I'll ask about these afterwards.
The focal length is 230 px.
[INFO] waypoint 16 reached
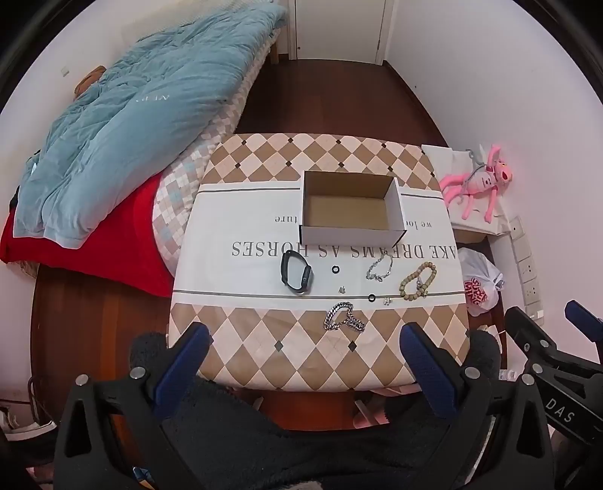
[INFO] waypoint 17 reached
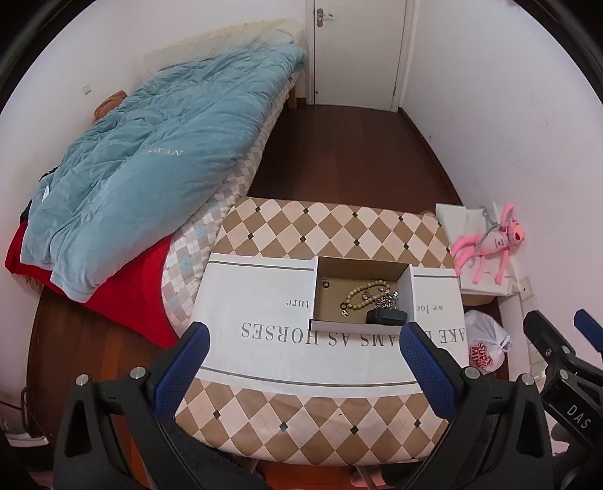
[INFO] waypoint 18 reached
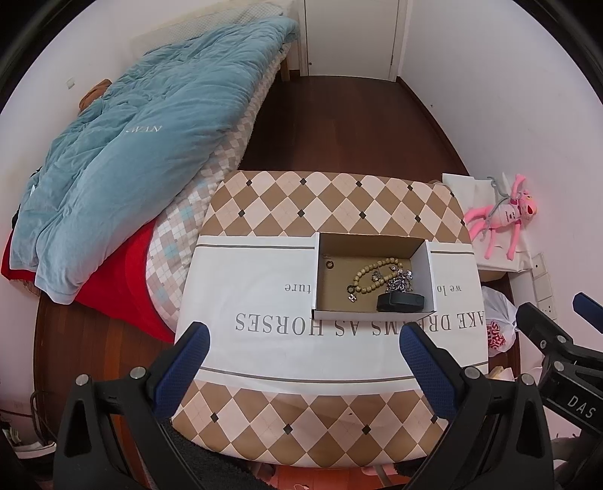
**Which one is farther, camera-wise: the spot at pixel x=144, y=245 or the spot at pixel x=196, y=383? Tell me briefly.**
Looks like the spot at pixel x=144, y=245.

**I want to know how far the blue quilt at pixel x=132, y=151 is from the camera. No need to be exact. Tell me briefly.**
It's roughly 33 centimeters from the lens.

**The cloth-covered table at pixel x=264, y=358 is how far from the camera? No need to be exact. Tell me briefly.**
Looks like 33 centimeters.

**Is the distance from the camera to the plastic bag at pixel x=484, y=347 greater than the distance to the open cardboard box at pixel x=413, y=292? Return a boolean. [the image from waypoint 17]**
true

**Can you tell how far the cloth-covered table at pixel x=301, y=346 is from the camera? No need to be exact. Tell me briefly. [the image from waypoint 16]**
The camera is 36 centimeters from the cloth-covered table at pixel x=301, y=346.

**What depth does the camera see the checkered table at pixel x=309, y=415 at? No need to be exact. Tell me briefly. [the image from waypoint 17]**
Roughly 32 centimeters from the viewpoint.

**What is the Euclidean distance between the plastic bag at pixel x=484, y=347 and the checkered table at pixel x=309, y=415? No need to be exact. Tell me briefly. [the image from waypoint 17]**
That's roughly 71 centimeters.

